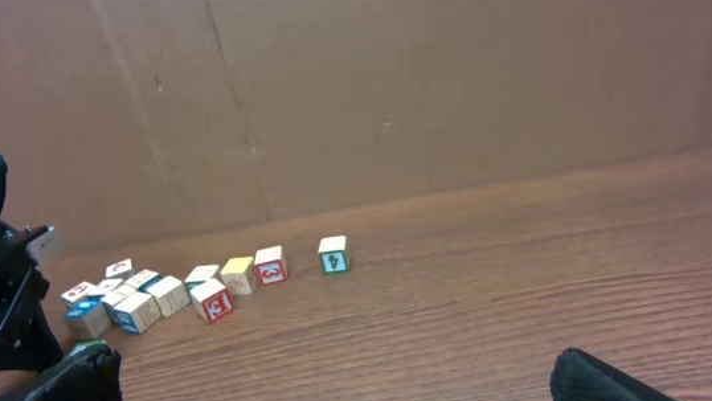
Is the distance from the camera to the surface at x=357, y=188 smaller than the distance from the camera to the surface at x=565, y=216?
no
What's the z-distance of the surface at x=519, y=68 from the camera?
The camera is 561 mm from the surface at x=519, y=68.
Now find how far the surface at x=565, y=216 is from the surface at x=256, y=220.
That's roughly 424 mm.
Distance between the surface at x=564, y=150 and the surface at x=519, y=68 please
It comes to 137 mm.
please estimate depth for the surface at x=564, y=150
The surface at x=564, y=150 sits about 607 mm away.
